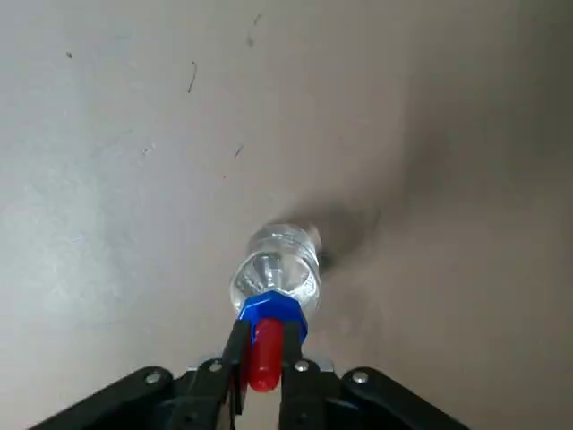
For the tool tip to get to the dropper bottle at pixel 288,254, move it 1 centimeter to the right, 2 centimeters up and 6 centimeters forward.
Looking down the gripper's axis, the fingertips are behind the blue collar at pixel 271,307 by 1 centimeter.
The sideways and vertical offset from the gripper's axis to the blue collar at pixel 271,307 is 0 centimeters to the right and 1 centimeter up.
